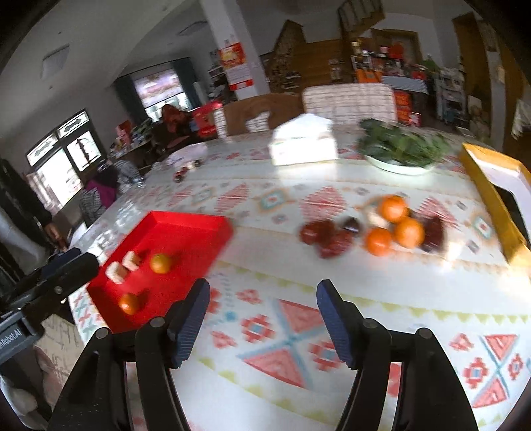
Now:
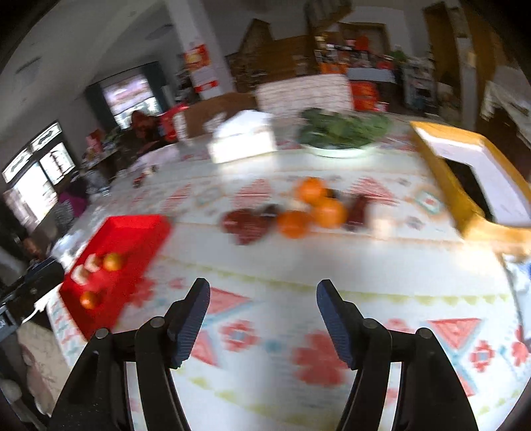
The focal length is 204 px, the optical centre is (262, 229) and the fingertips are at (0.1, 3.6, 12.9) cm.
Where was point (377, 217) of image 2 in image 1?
[448, 240]
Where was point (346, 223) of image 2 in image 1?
[425, 244]
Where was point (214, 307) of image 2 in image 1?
[297, 324]
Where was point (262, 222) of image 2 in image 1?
[344, 236]
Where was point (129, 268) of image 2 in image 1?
[182, 272]
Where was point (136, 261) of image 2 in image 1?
[190, 265]
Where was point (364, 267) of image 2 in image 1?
[440, 287]
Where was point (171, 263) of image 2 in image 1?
[237, 271]
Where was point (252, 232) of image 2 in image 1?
[335, 246]
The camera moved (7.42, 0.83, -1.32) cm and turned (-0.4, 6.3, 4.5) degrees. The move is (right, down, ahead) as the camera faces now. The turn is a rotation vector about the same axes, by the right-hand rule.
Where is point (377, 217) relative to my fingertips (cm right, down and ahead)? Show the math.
Match in image 1: (448, 240)
Lens distortion: too large to triangulate
Estimated depth ≈ 22.5 cm
Right of the camera ≈ 14.3 cm
Down from the camera ≈ -1.4 cm
From the fingertips = (right, down, depth) - fingertips = (14.3, -1.4, 22.5) - (0.1, 3.6, 12.9) = (14.2, -5.0, 9.6) cm
Would the fingertips close on that exact spot? no
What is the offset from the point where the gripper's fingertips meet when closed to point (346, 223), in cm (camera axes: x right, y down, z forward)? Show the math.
Match in image 1: (425, 244)
Lens distortion: too large to triangulate
Estimated depth ≈ 20.9 cm
Right of the camera ≈ 9.2 cm
Down from the camera ≈ -0.6 cm
From the fingertips = (right, down, depth) - fingertips = (9.2, -0.6, 20.9) - (0.1, 3.6, 12.9) = (9.1, -4.2, 8.0) cm
Would the fingertips close on that exact spot? no
